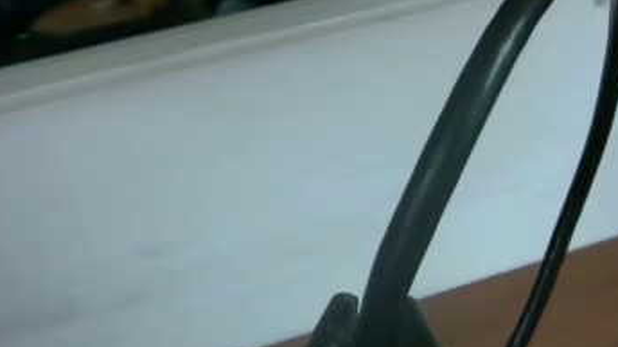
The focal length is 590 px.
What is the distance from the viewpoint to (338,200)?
66.5 centimetres

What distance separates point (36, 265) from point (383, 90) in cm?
40.4

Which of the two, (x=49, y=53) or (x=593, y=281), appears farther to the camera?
(x=593, y=281)

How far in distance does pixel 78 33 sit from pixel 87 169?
142 millimetres

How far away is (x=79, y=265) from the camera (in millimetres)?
662

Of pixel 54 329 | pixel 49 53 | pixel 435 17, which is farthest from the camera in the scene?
pixel 54 329

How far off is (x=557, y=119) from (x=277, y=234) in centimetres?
35.1

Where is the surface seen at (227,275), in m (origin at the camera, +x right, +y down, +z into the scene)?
(-0.089, 0.114, 0.691)

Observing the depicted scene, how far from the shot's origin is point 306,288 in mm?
713

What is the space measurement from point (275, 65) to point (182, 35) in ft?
0.337

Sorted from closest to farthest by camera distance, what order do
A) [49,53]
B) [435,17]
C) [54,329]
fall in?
1. [435,17]
2. [49,53]
3. [54,329]

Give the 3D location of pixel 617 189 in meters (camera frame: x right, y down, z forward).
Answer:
(0.396, 0.023, 0.711)

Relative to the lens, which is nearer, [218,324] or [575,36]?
[575,36]

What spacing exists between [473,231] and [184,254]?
1.112 ft

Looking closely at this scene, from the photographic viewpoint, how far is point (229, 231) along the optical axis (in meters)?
0.665

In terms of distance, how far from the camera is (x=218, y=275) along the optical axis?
2.262 feet

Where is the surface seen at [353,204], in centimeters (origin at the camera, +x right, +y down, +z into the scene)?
(5.2, 3.4, 66.9)

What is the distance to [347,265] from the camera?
0.706m

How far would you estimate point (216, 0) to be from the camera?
62.2cm

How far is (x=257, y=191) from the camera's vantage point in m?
0.647

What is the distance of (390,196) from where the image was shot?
671mm

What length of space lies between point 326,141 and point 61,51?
286 mm

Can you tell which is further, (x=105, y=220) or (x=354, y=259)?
(x=354, y=259)
